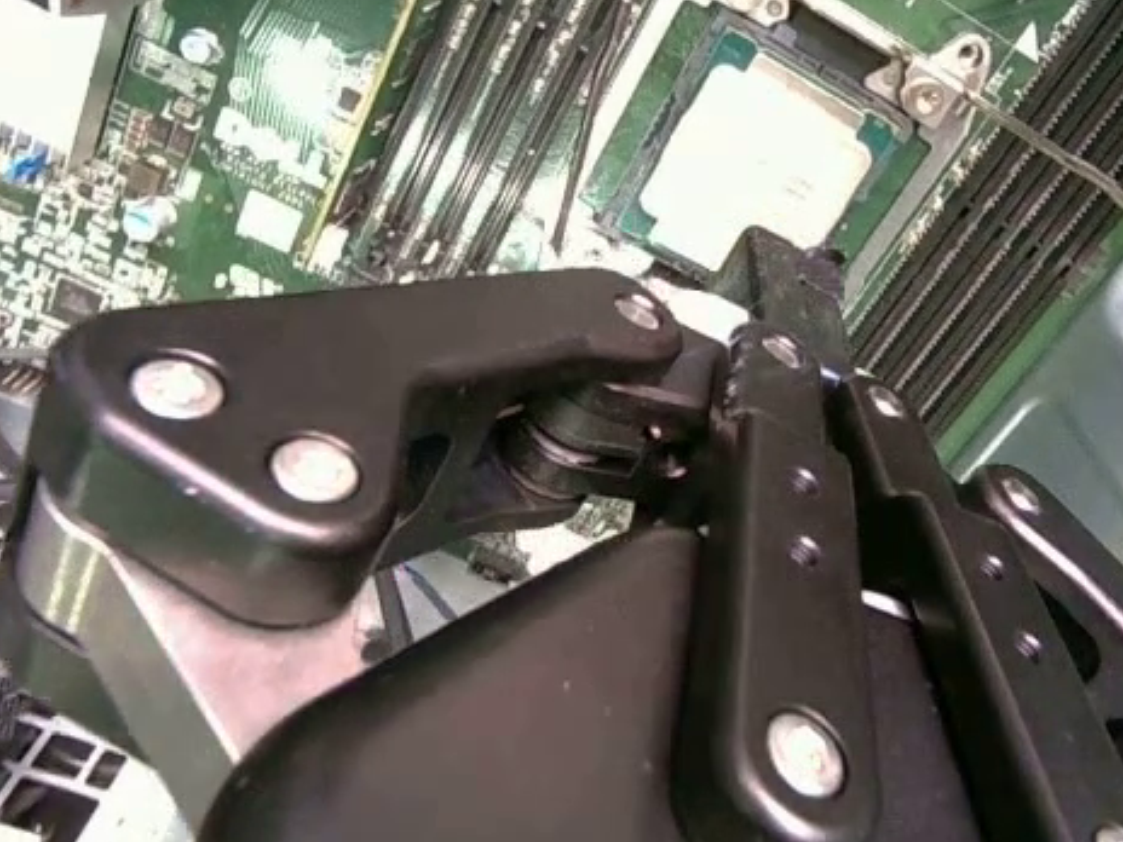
### Setting something down next to the cpu but not between the cpu and the thin locking lever, which side of the cpu should it go, right or left?
left

### Passing an item from the spot of the thin locking lever to the spot of the cpu, which image direction does it move: right or left?
left

